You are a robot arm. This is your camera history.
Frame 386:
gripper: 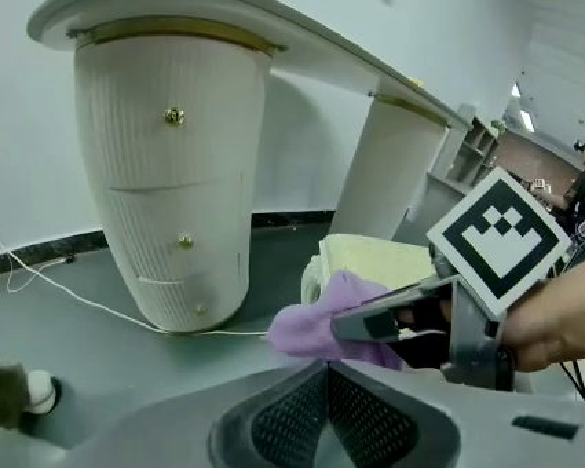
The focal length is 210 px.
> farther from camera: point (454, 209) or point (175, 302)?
point (175, 302)
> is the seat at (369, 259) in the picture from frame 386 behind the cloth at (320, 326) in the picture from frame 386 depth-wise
yep
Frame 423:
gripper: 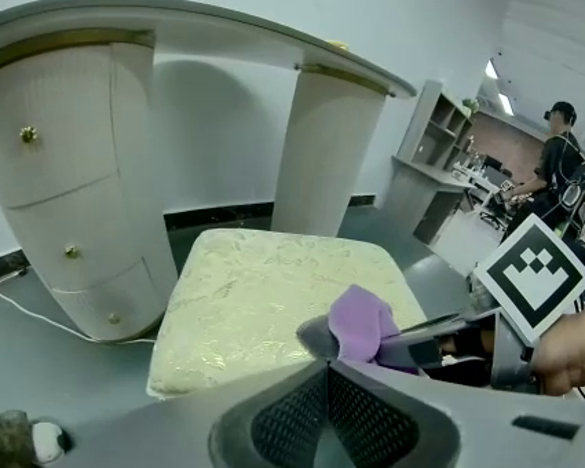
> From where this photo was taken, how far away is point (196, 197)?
approx. 0.964 m
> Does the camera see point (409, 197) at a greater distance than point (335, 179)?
yep
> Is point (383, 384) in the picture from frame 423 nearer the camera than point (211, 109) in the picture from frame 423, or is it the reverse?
point (383, 384) in the picture from frame 423
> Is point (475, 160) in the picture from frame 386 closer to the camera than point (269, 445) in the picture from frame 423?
nope
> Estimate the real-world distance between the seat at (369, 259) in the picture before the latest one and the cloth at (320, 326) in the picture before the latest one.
approx. 0.184 m
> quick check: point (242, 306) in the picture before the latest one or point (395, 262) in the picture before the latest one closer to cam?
point (395, 262) in the picture before the latest one
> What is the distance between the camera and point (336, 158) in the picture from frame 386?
approx. 1.084 m
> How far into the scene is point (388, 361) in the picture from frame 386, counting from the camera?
approx. 0.160 m
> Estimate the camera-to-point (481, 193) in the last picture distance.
approx. 3.213 m
